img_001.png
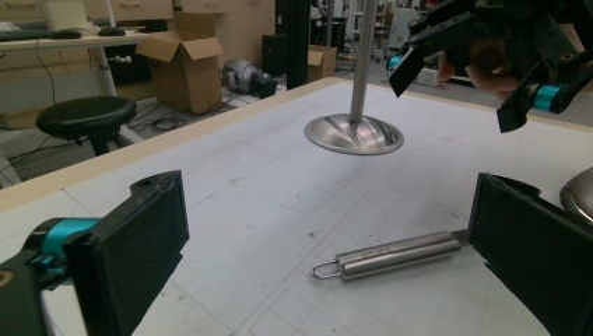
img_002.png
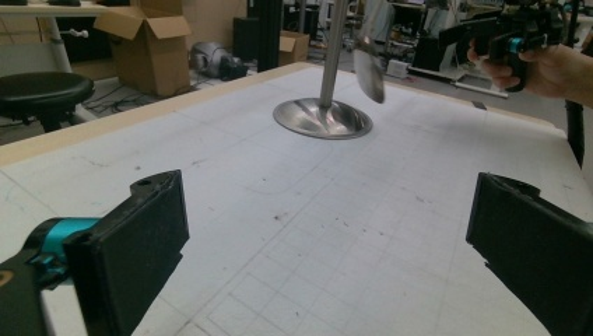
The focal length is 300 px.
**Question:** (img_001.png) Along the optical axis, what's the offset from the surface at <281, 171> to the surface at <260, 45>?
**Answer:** Around 2820 mm deeper.

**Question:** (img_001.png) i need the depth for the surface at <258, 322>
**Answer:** That's 193 mm.

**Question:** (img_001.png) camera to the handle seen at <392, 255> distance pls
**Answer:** 230 mm from the camera.

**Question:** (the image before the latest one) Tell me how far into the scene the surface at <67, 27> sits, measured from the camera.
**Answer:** 1391 mm or so.

